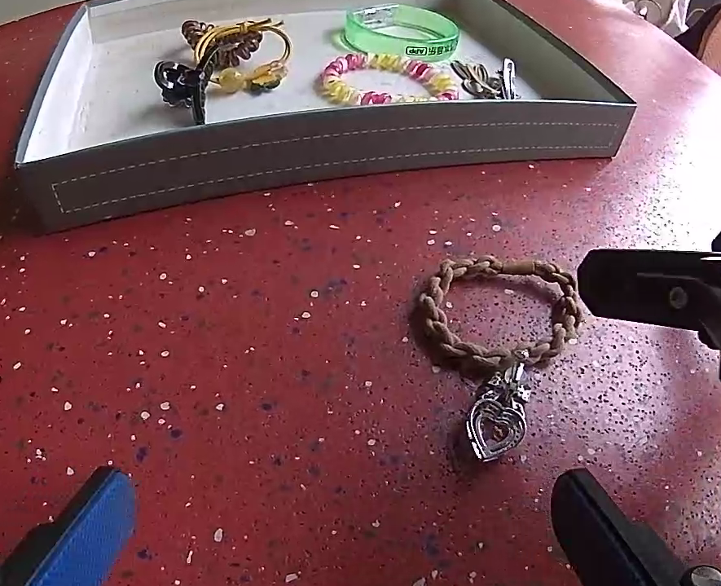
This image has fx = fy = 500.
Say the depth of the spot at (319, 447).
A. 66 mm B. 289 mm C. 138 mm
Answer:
C
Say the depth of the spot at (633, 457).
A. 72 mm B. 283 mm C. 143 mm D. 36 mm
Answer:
C
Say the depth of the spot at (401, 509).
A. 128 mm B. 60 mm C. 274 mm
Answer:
A
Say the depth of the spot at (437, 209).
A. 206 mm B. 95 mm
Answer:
A
